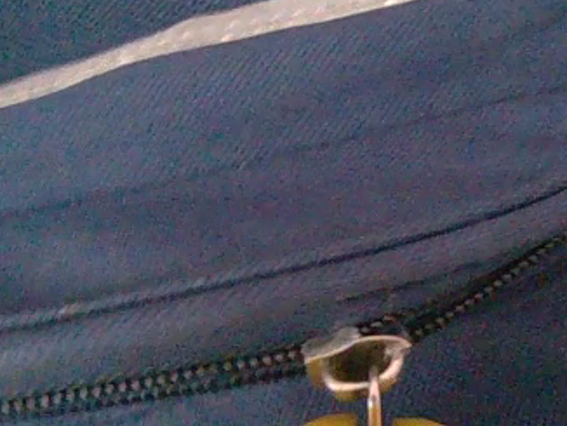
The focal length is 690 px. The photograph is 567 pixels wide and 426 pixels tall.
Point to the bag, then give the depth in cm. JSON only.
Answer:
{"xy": [331, 173], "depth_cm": 11.6}

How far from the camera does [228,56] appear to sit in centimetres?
12.1

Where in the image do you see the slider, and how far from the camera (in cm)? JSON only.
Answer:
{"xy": [359, 352], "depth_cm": 9.6}

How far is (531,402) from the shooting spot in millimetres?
118

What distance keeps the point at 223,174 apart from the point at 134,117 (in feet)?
0.065

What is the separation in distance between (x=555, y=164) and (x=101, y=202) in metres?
0.078

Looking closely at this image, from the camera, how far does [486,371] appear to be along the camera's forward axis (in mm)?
118

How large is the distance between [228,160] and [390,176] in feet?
0.091

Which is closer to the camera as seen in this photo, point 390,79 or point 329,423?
point 329,423

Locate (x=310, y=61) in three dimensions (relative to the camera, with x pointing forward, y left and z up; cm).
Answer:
(11.6, -0.5, 2.6)

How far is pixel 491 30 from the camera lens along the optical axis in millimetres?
111

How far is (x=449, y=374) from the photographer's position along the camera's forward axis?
0.118 m

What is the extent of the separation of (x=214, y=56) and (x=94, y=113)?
2.5 cm

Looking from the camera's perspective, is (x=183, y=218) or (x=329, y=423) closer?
(x=329, y=423)

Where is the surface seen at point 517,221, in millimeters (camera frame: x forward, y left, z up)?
(107, -38, -1)

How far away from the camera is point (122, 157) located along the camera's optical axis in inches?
4.90

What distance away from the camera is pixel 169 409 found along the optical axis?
12.1 centimetres

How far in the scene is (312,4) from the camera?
0.393ft
